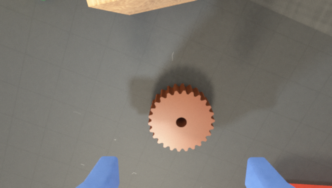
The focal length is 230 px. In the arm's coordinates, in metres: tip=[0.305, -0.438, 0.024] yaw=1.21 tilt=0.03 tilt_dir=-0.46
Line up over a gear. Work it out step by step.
Gear: at (178, 108)
Going straight down, the gripper lands at: (178, 126)
Error right in the picture: about 0.000 m
Error up in the picture: about 0.015 m
Picture right, in the arm's axes = (cos(yaw), sin(yaw)) = (cos(1.21), sin(1.21)) = (0.353, 0.936)
Picture up, in the arm's axes = (-sin(yaw), cos(yaw)) = (-0.936, 0.353)
Move = error right * picture right + error up * picture up = 0.000 * (0.353, 0.936) + 0.015 * (-0.936, 0.353) = (-0.014, 0.005) m
Target = tip + move = (0.305, -0.438) + (-0.014, 0.005) = (0.291, -0.433) m
Distance to move = sqrt((-0.014)^2 + 0.005^2) = 0.015 m
Lined up before the move (within 0.02 m)? 0.015 < 0.02, so yes
